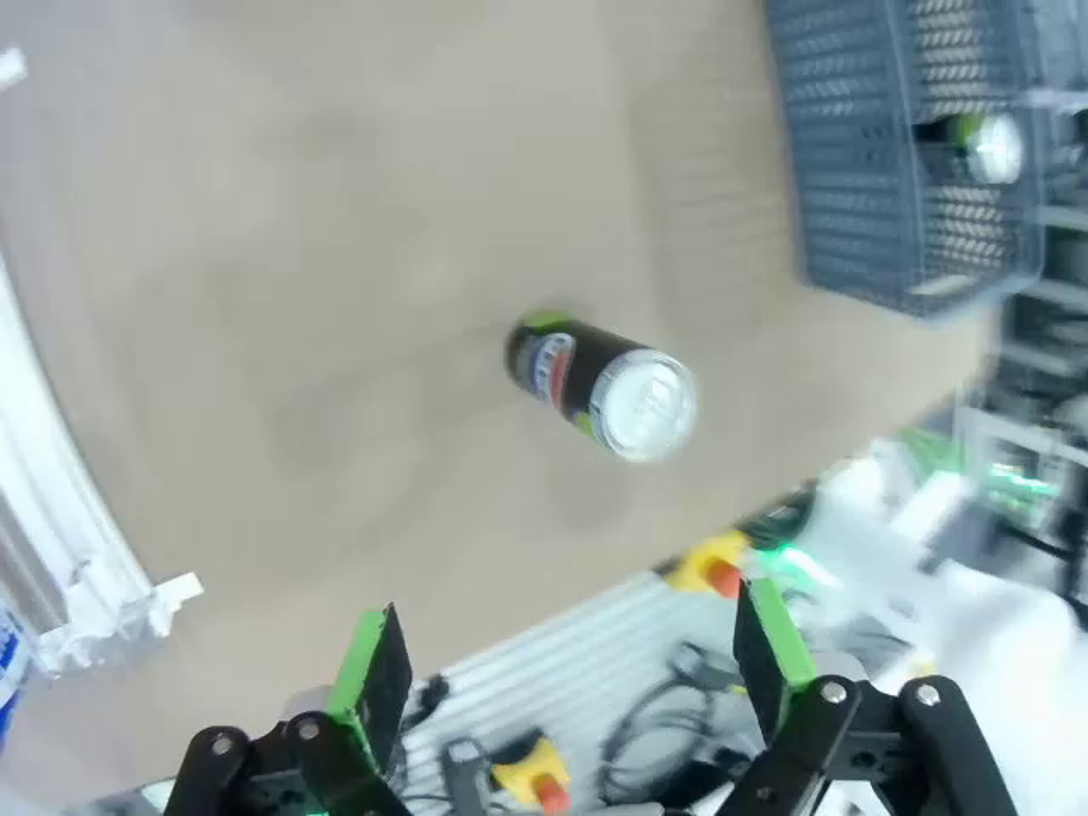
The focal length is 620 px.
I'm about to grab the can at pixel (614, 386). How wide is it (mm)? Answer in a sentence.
Edge to edge, the can at pixel (614, 386) spans 51 millimeters.
